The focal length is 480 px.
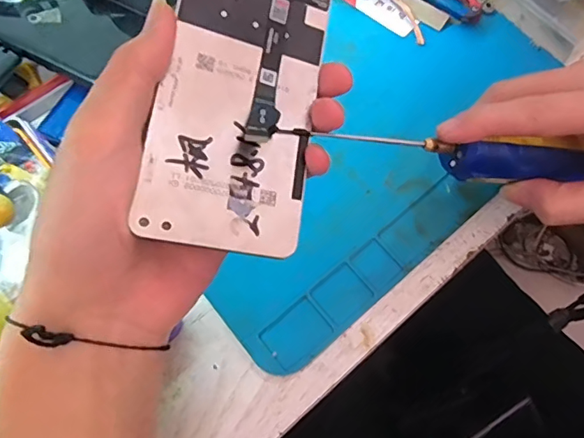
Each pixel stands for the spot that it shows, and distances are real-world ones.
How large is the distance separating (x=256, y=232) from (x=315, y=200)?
4.22 inches

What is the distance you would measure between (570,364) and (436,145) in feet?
1.179

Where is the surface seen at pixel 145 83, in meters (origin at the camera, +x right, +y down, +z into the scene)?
(-0.058, -0.056, 0.207)

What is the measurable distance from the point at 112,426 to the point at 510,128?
0.225 metres

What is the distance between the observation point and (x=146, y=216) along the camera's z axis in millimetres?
204

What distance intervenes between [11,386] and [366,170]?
0.711 feet

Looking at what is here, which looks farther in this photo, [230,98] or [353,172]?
[353,172]

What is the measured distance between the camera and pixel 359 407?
0.467 meters

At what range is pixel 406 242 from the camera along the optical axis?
30.1 cm

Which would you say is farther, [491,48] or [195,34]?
[491,48]

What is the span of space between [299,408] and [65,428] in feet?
0.389

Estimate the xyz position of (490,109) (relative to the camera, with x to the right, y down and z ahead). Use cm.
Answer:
(10.1, -5.6, 23.3)

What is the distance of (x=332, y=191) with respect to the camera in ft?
1.042

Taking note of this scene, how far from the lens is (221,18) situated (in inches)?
8.90

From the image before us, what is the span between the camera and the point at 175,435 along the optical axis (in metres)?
0.280

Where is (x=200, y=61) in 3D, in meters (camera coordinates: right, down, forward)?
(-0.039, -0.070, 0.221)

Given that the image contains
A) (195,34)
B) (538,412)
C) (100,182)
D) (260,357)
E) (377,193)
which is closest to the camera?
(100,182)

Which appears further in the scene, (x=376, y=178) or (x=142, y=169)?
(x=376, y=178)

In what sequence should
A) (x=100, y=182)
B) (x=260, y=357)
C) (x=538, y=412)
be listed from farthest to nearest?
1. (x=538, y=412)
2. (x=260, y=357)
3. (x=100, y=182)

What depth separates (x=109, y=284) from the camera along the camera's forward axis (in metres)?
0.207

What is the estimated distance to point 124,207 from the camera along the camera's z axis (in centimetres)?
19.9

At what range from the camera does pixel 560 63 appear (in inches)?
13.29

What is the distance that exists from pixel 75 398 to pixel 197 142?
0.367 feet
